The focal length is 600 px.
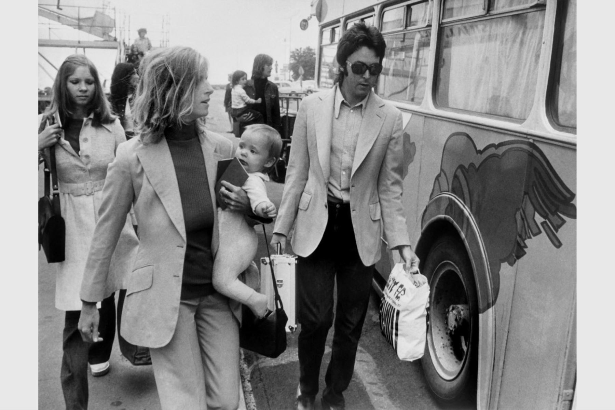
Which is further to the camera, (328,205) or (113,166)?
(328,205)

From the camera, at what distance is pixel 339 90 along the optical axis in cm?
296

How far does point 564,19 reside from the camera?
2369mm

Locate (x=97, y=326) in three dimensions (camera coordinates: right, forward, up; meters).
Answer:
(-0.83, 2.38, -0.48)

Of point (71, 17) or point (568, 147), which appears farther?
point (71, 17)

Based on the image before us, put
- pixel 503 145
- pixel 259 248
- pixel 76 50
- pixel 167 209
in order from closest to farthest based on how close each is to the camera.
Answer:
pixel 167 209 → pixel 503 145 → pixel 76 50 → pixel 259 248

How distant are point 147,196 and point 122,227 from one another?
20cm

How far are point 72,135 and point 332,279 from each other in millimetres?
1498

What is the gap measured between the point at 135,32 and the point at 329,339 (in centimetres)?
246

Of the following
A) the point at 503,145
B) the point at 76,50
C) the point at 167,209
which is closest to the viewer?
the point at 167,209

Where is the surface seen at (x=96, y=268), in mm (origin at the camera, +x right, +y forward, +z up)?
(-801, 2279, -241)

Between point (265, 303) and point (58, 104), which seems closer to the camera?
point (265, 303)

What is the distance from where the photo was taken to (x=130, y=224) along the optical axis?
3045 mm

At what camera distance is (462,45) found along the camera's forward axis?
10.8 ft

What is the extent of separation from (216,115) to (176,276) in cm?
1832

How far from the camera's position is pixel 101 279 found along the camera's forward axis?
230cm

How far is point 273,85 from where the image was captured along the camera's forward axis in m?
8.55

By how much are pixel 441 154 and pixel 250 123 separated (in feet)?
18.5

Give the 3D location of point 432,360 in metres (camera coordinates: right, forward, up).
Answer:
(0.73, 3.52, -0.91)

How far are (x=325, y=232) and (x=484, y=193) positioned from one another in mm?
776

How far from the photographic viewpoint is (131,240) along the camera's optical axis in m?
3.03

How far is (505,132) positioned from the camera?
2654 millimetres

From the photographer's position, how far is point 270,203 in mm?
2289
